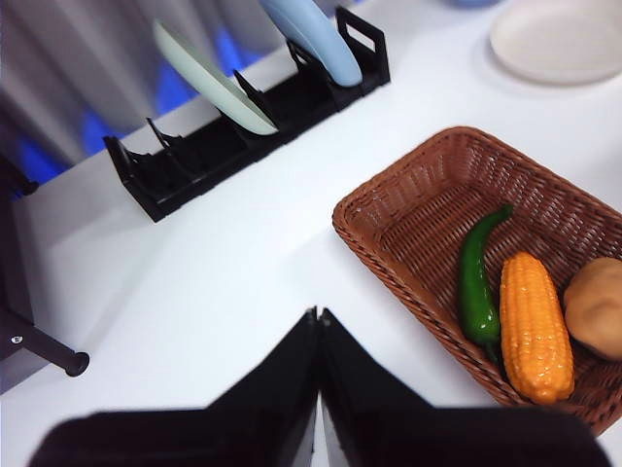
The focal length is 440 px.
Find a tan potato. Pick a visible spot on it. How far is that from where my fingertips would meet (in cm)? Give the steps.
Where the fingertips would meet: at (318, 323), depth ≈ 13.3 cm
Tan potato: at (595, 307), depth ≈ 33.4 cm
Ahead = object depth - fingertip depth = 33.4 - 13.3 = 20.1 cm
Right of the fingertips ≈ 20.8 cm
Down from the fingertips ≈ 2.9 cm
Straight-line distance = √(ahead² + right² + down²) = √(20.1² + 20.8² + 2.9²) = 29.1 cm
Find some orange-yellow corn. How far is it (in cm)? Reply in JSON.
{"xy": [532, 325], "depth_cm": 35.1}
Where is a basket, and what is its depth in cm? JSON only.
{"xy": [486, 204], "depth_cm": 48.9}
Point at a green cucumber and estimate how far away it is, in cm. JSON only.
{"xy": [476, 281], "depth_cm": 40.6}
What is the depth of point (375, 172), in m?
0.578
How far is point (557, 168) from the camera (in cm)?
51.1
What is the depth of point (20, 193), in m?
0.722
